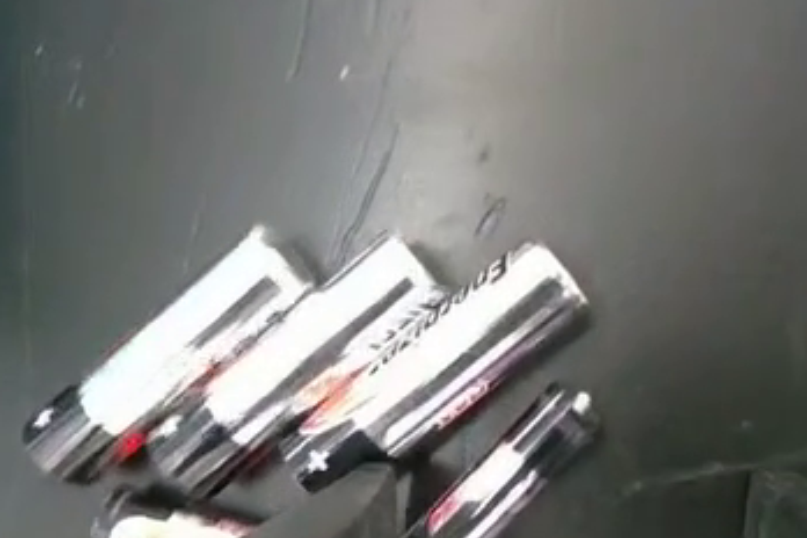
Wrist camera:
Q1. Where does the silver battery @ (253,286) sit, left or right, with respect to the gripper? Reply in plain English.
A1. For the silver battery @ (253,286), it's left.

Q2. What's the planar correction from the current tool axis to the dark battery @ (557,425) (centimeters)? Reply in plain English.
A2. Jog 0.2 cm left and 0.9 cm up.

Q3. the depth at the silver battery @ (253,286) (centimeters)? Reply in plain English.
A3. Roughly 11.7 cm from the viewpoint.

